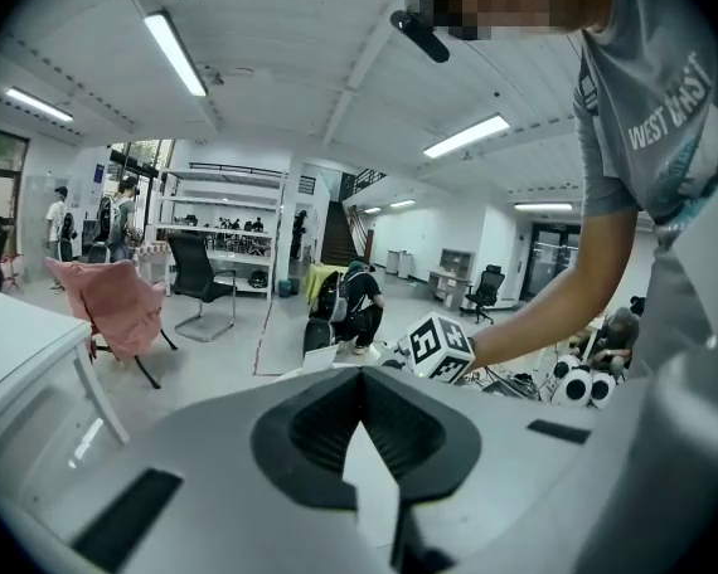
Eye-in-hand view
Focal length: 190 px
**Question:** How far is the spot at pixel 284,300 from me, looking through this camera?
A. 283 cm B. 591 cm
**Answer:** A. 283 cm

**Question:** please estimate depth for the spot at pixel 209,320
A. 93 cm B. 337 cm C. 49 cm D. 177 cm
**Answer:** D. 177 cm

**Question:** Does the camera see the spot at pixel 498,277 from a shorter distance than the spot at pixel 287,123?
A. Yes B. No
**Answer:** B. No

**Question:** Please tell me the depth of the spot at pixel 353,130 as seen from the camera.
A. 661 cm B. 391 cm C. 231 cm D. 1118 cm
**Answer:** C. 231 cm

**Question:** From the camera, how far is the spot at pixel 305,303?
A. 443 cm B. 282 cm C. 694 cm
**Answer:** B. 282 cm

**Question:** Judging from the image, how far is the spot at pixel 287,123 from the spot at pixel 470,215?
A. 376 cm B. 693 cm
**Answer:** A. 376 cm

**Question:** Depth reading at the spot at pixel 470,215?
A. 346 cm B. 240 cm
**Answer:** A. 346 cm

